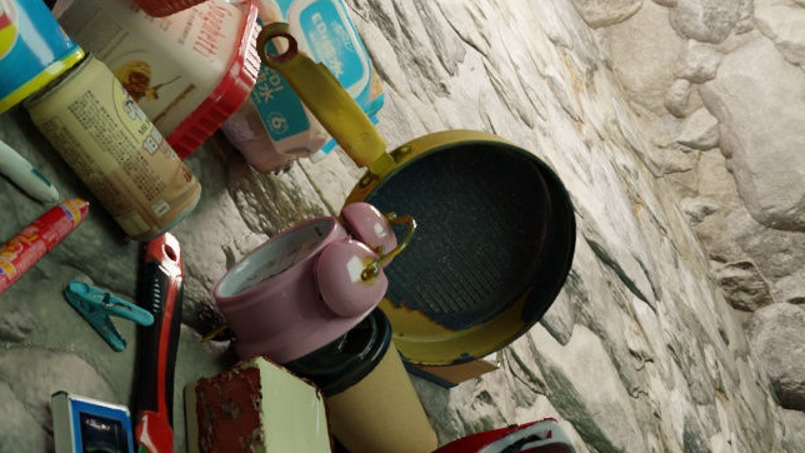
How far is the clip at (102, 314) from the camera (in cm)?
69.1
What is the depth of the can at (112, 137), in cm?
73.5
